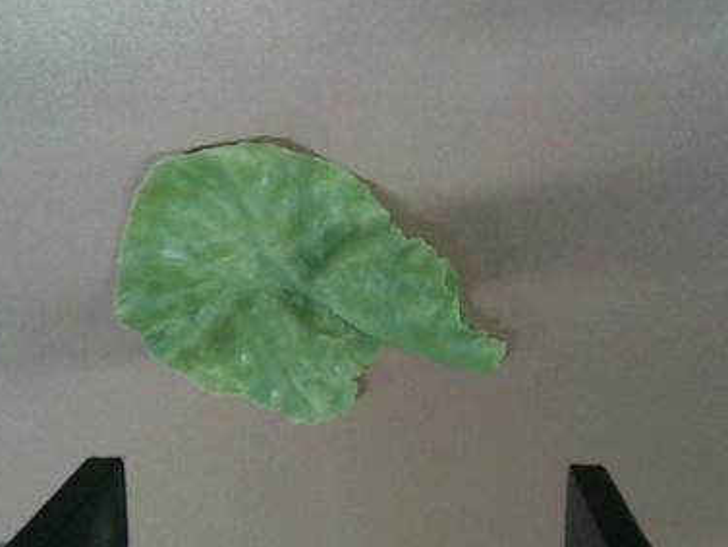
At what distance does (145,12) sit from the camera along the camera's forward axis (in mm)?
252

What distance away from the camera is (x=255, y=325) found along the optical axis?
0.959 feet

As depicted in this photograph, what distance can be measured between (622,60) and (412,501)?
19.9 cm

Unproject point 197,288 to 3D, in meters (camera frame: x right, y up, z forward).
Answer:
(-0.062, -0.005, 0.287)

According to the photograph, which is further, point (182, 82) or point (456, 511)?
point (456, 511)

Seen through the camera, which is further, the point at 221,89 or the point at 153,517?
the point at 153,517

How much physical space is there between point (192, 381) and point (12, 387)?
0.07 m

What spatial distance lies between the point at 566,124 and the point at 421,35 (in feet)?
0.20

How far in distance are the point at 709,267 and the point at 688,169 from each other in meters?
0.04

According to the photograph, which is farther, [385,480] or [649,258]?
[385,480]

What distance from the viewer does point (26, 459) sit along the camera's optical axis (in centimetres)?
32.3

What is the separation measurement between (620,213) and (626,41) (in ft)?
0.21

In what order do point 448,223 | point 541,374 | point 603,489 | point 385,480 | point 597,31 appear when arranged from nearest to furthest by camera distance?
point 603,489, point 597,31, point 448,223, point 541,374, point 385,480

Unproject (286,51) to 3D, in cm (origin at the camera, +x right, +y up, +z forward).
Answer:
(-2.7, 7.7, 25.6)

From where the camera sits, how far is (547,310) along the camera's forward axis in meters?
0.29

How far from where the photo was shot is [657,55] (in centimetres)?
25.3

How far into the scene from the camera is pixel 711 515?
32.7 centimetres

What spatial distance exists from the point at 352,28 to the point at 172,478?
200mm

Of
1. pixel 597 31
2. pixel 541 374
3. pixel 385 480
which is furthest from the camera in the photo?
pixel 385 480

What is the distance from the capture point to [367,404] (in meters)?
0.31

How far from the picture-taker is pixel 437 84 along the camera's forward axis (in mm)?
259

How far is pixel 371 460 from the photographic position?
1.050ft

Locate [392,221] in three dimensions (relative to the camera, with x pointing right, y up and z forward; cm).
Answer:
(1.1, 2.0, 28.0)
